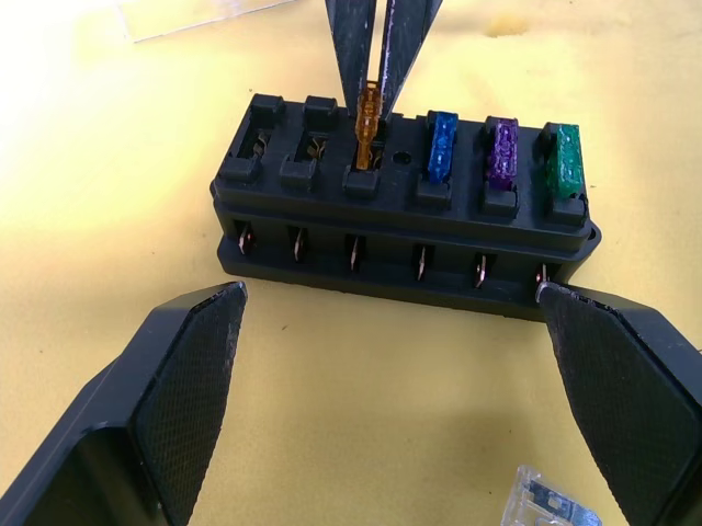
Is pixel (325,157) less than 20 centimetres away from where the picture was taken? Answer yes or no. Yes
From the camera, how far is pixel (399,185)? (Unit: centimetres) Its depth is about 10.9 centimetres.
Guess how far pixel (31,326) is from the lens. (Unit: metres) About 0.120 metres from the camera.
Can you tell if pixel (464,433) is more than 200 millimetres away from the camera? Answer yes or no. No
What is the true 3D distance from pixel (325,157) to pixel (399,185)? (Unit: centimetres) Around 2.2 centimetres, point to point.
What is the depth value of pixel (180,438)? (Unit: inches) Maybe 2.7 inches.
